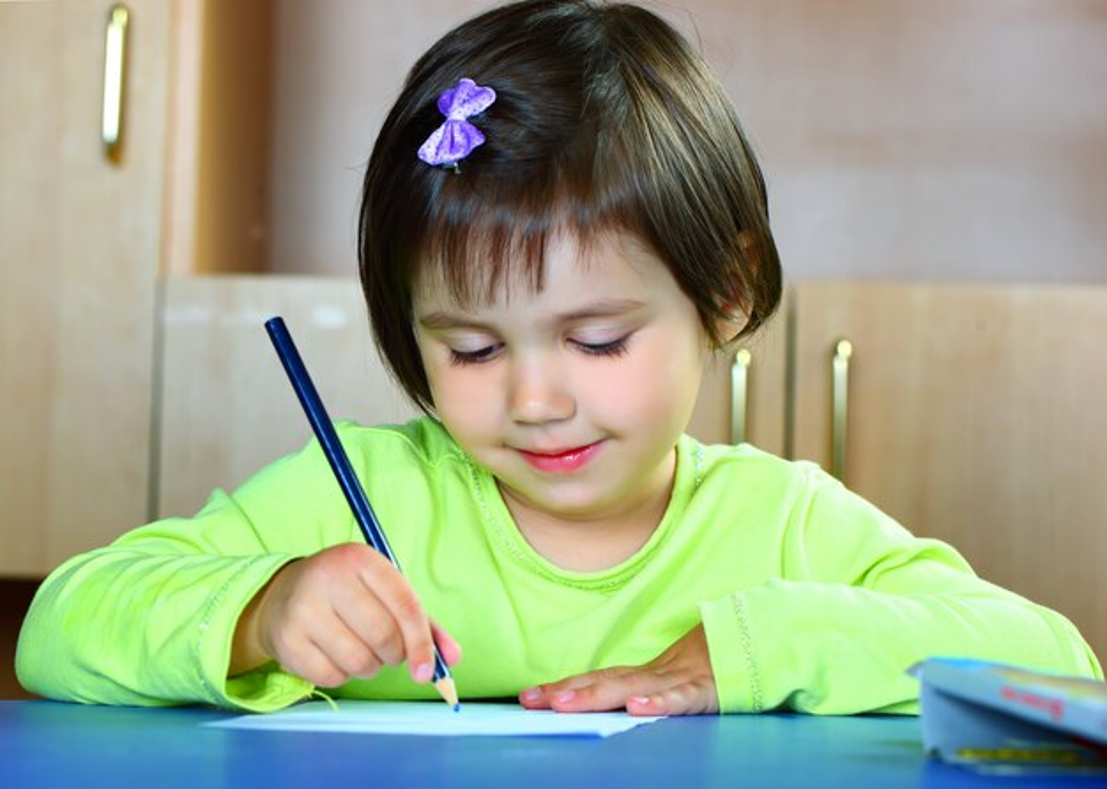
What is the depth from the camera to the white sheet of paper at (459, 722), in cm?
109.5
